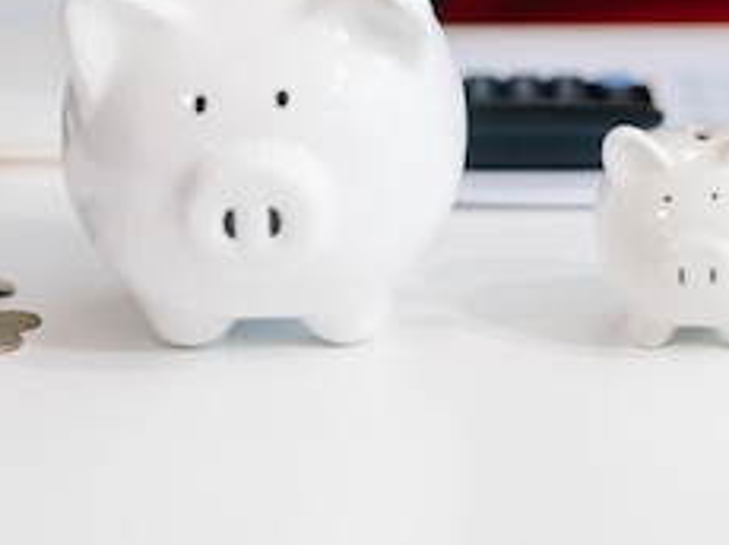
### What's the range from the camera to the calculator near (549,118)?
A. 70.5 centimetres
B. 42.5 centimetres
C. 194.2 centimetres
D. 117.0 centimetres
D

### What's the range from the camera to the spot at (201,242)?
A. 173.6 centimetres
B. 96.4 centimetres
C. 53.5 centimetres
B

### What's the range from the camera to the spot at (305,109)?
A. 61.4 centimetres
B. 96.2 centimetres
B

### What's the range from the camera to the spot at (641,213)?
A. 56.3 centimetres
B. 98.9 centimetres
B

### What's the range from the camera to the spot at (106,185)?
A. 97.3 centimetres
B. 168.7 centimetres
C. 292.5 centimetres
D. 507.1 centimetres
A

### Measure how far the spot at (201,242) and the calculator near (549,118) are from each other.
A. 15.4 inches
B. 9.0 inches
B

